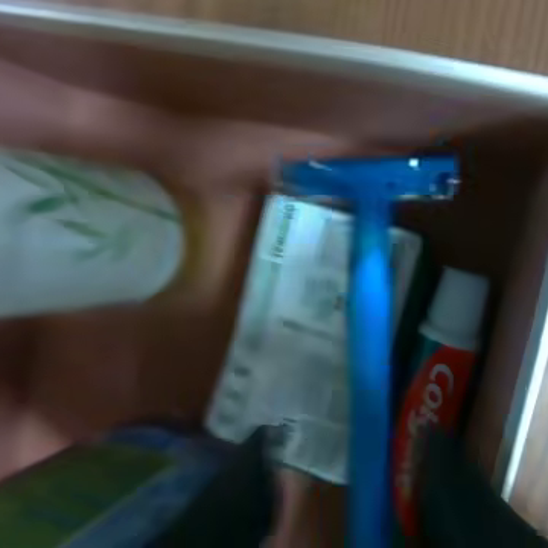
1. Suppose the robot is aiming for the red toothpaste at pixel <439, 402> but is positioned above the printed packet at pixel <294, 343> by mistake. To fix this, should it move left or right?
Right.
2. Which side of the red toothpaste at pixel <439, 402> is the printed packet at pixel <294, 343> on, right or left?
Left.
